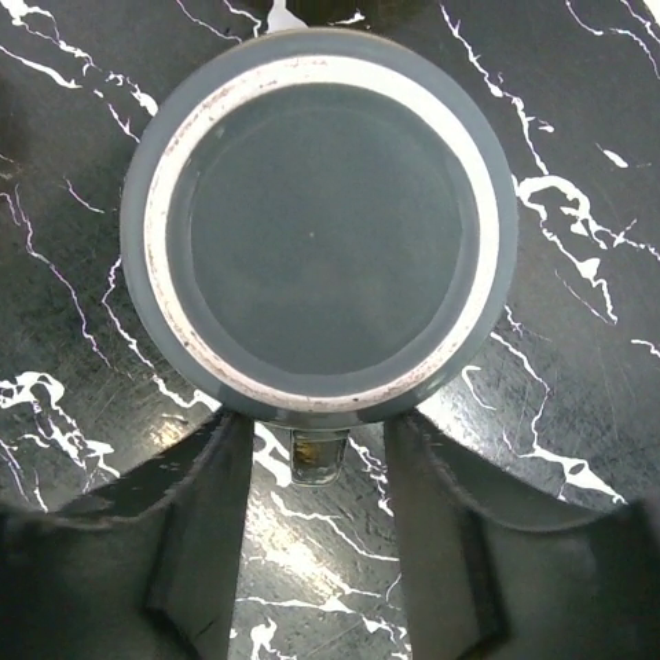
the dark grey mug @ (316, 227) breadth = 8.1 cm
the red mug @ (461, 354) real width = not in this picture
